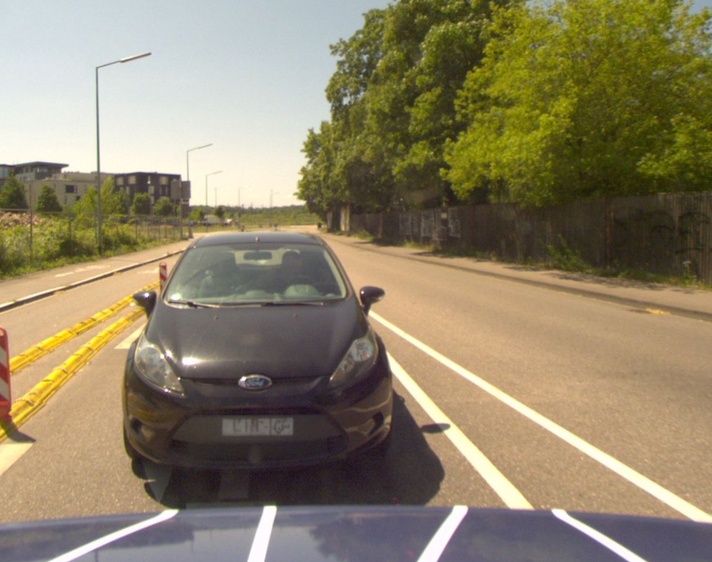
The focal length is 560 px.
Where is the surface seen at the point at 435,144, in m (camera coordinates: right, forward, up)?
(3.03, 23.16, 5.58)

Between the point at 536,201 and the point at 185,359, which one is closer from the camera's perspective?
the point at 185,359

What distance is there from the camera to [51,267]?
17.6 m

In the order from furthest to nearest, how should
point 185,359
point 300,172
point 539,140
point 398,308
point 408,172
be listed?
point 300,172 → point 408,172 → point 539,140 → point 398,308 → point 185,359

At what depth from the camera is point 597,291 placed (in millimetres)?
13577

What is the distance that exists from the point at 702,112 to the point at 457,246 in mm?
11598

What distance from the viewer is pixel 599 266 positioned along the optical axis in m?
16.5

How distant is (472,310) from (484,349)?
3454 millimetres

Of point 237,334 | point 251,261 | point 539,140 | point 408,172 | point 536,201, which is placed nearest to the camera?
point 237,334

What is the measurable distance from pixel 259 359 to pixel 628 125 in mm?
14552

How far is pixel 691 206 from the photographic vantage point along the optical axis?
13.5 m

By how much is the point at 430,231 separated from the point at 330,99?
12.4m

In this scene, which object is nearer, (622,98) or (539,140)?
(539,140)

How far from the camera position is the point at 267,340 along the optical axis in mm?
3443

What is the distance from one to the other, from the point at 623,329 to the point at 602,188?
8105 mm

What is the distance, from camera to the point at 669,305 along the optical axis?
11594 millimetres

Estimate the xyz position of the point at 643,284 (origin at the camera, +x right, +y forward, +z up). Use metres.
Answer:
(6.51, 14.43, 0.01)

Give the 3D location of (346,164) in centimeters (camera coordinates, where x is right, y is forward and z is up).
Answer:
(-77, 3196, 671)

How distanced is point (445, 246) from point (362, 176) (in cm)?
763

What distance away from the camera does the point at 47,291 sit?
1295 centimetres

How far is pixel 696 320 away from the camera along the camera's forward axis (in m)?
10.3

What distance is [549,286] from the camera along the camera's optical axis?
48.0ft

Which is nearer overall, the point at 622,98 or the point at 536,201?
the point at 622,98
